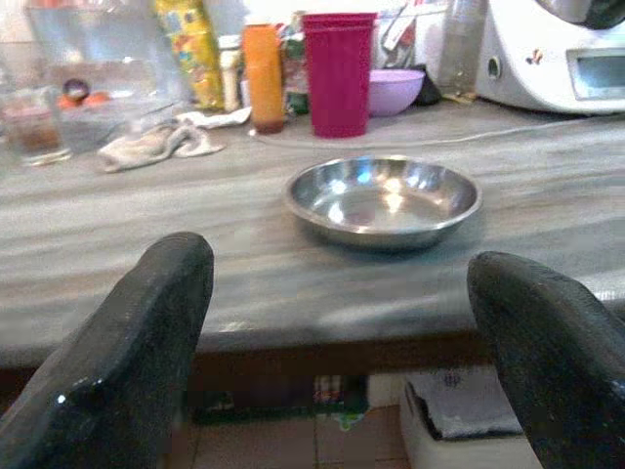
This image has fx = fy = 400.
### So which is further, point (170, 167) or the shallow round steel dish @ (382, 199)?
Point (170, 167).

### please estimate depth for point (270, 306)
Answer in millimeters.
242 mm.

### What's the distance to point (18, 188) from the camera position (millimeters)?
456 mm.

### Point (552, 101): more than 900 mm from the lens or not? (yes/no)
No.

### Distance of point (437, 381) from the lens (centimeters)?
73.0 cm.

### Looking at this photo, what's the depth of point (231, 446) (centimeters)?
92.1 cm.

